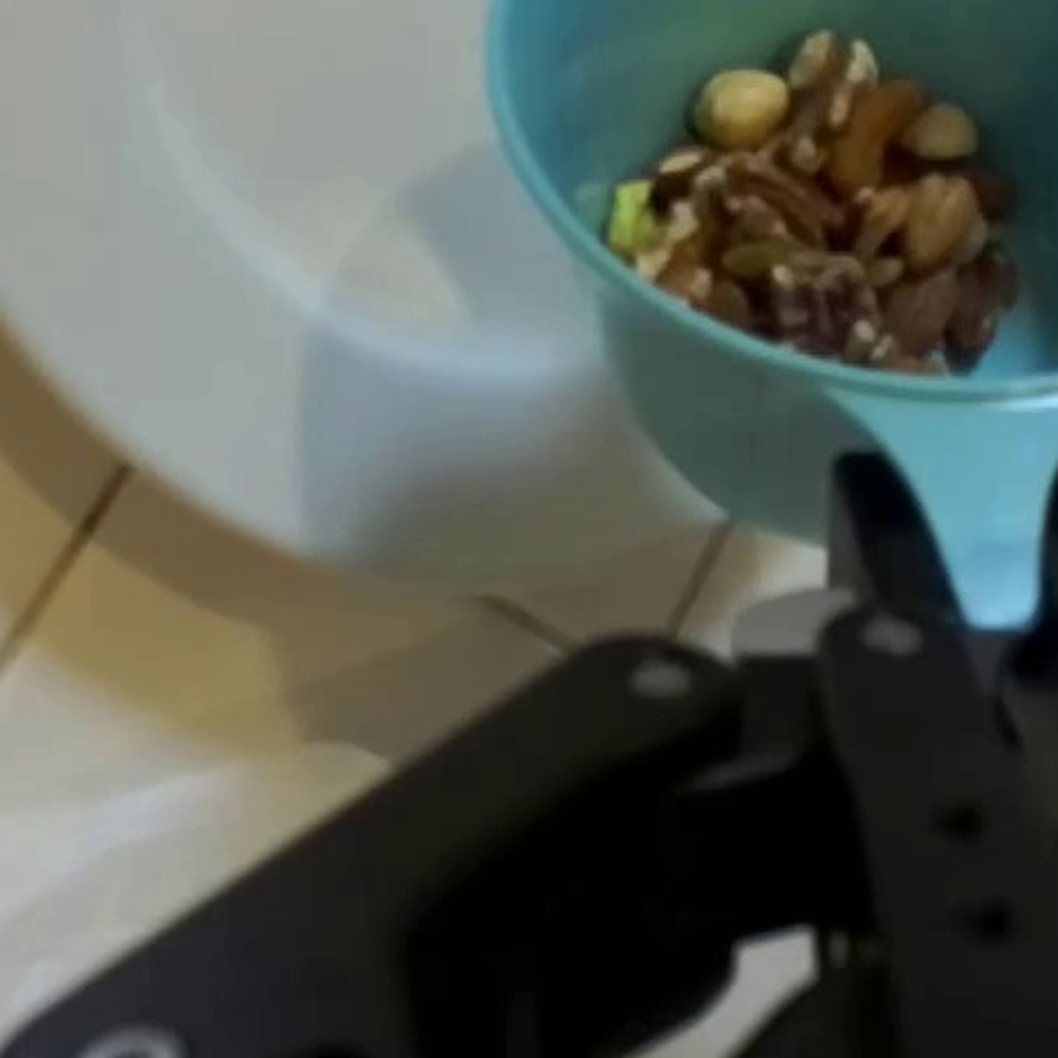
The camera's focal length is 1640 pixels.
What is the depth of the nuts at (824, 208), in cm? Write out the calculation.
Physical size ≈ 5.1 cm
Edge pixels: (693, 117), (996, 326)
Apparent size = √((996 - 693)² + (326 - 117)²) = 368 px
Depth = focal length · physical size / apparent size = 1640 · 5.1 / 368 = 22.7 cm
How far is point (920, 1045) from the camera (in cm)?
7.7
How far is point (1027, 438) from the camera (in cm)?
15.9
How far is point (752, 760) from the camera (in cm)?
12.1
